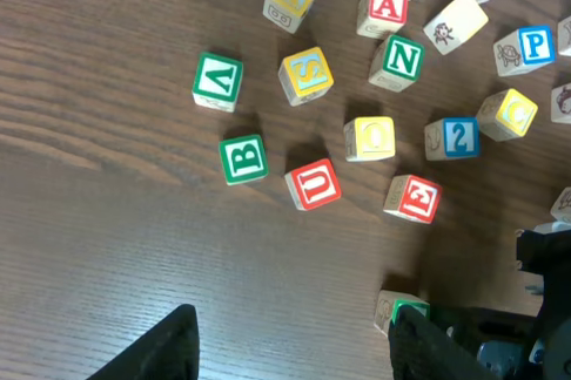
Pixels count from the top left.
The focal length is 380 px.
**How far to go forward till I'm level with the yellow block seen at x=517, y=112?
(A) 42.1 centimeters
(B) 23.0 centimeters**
(B)

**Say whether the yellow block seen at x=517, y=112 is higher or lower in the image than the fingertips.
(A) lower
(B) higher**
(B)

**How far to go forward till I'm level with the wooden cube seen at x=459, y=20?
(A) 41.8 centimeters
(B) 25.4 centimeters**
(B)

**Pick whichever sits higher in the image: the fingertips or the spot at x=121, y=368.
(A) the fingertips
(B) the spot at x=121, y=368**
(A)

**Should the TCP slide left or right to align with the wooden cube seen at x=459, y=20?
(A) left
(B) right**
(B)

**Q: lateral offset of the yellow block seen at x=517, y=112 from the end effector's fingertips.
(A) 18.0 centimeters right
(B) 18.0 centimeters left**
(A)

